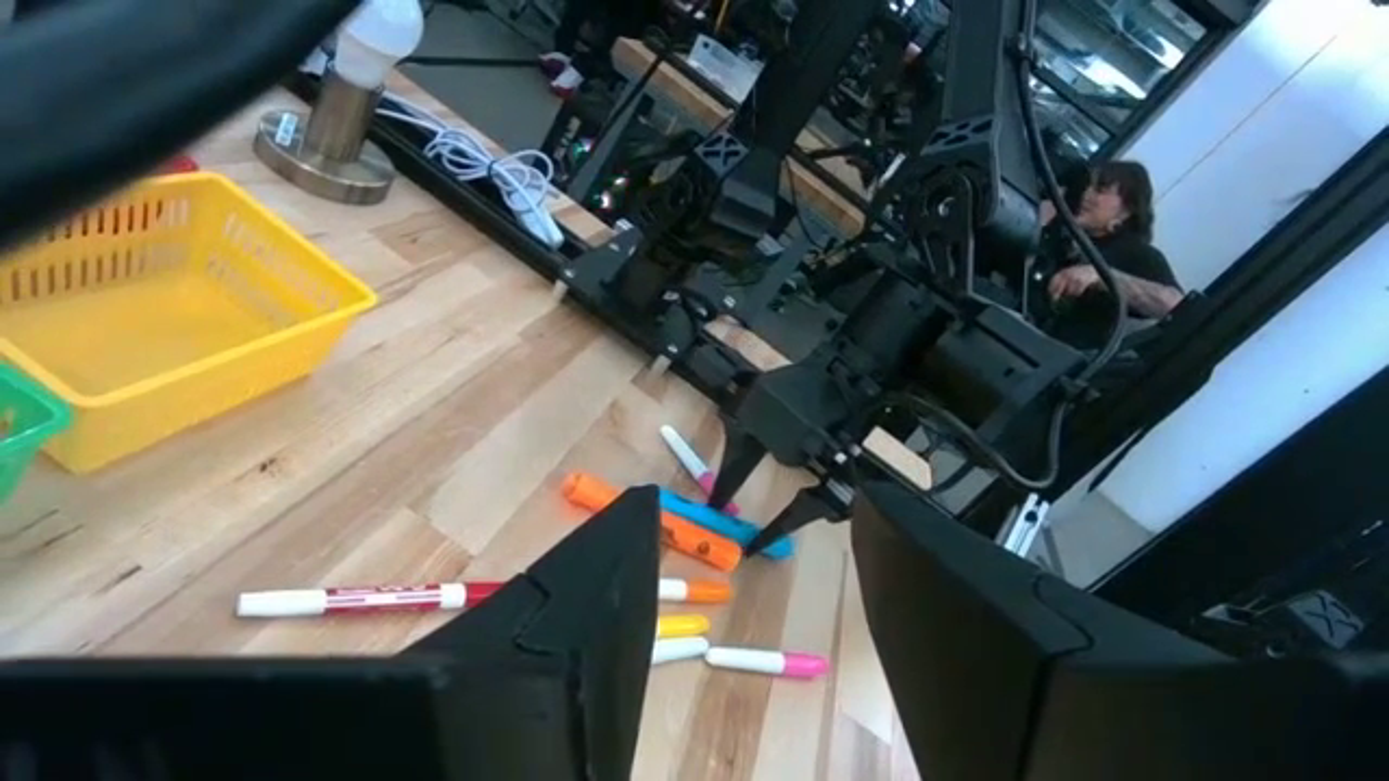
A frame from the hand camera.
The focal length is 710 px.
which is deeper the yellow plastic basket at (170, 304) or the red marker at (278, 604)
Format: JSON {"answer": "yellow plastic basket"}
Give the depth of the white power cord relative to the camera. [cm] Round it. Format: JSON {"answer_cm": 65}
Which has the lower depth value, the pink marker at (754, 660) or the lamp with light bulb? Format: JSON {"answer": "pink marker"}
